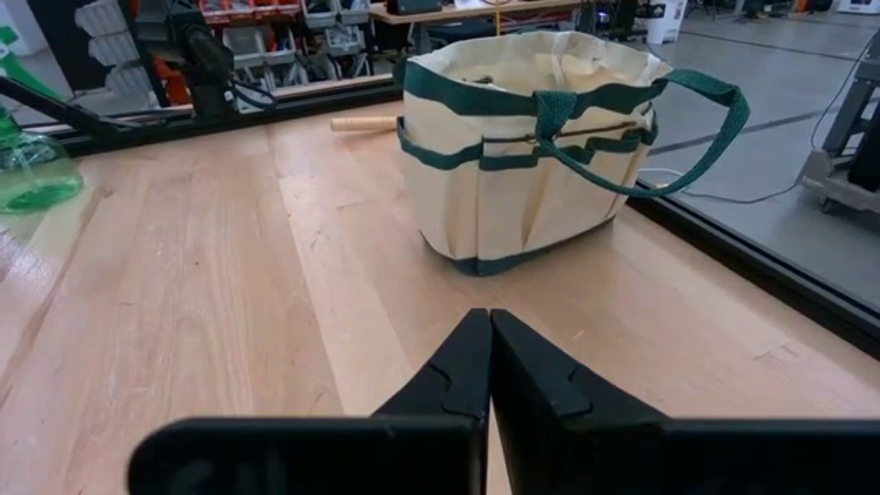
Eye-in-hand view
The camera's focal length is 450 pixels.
[request] To center the bag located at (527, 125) on the gripper's axis, what sideways and vertical motion is required? Give it in inches. Reply in plain English.
[reply] The alignment correction needed for the bag in the gripper frame is 1.6 in right and 1.3 in up.
[request] Determine if the end effector, advanced 10 in along its pointing direction, would still be short of the bag. (Y/N)
[reply] N
